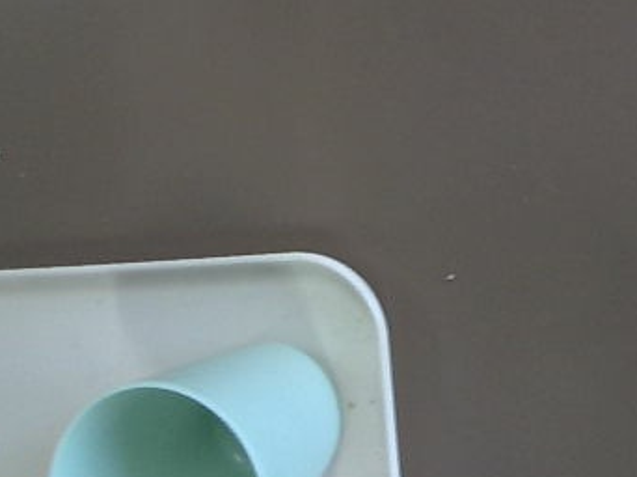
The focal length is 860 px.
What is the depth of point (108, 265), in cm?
35.3
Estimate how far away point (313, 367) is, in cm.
33.2
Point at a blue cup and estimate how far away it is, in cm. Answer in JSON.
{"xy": [241, 425], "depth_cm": 26.3}
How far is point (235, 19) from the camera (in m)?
0.342
